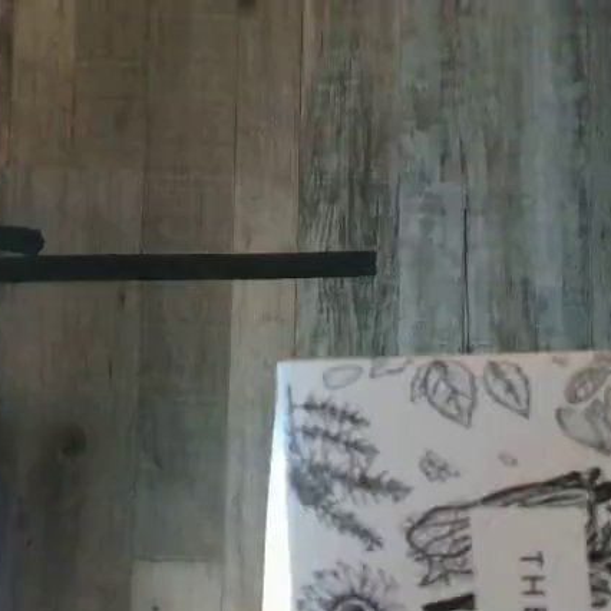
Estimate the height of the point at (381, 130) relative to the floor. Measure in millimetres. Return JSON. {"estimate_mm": 0}
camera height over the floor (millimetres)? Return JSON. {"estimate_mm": 607}
